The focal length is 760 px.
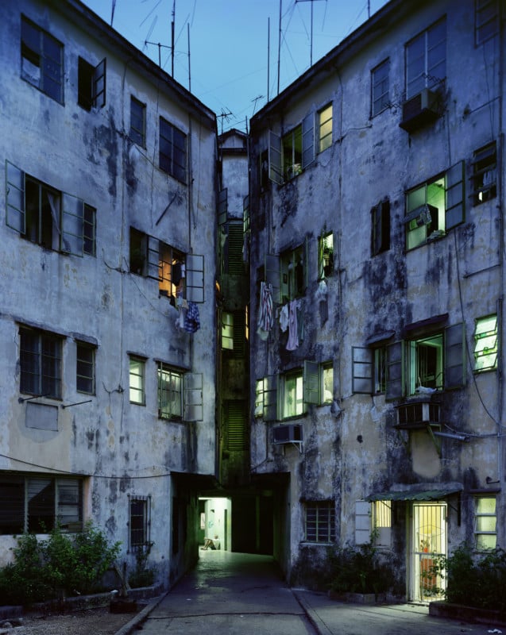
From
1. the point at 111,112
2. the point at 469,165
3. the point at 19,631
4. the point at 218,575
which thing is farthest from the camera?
the point at 218,575

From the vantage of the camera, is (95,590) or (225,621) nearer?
(225,621)

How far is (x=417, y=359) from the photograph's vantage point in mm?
18125

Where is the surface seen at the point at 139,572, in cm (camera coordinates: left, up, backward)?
(292, -657, -1945)

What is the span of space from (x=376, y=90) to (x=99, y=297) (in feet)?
30.4

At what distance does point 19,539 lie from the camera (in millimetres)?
16125

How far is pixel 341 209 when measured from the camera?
21281 mm

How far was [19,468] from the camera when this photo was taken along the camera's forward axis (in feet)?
53.7

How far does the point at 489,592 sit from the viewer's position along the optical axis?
14188mm

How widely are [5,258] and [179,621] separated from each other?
853cm

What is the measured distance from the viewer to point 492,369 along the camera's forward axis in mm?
15555

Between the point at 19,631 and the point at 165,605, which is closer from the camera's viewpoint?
the point at 19,631

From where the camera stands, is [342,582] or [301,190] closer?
[342,582]

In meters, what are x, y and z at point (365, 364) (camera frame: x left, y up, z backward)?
(-2.89, -1.21, -19.38)

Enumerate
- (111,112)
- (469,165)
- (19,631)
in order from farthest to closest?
(111,112), (469,165), (19,631)

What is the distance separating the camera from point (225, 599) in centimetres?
1873

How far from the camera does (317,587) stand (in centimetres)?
2041

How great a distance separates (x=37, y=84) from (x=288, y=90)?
8593mm

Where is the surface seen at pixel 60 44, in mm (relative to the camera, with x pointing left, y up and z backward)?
(4828, 6873, -18984)

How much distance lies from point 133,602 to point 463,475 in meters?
7.61

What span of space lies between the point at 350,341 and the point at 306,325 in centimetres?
226

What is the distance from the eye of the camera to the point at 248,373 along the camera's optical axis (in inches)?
1137

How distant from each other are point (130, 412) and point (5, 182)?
677 centimetres
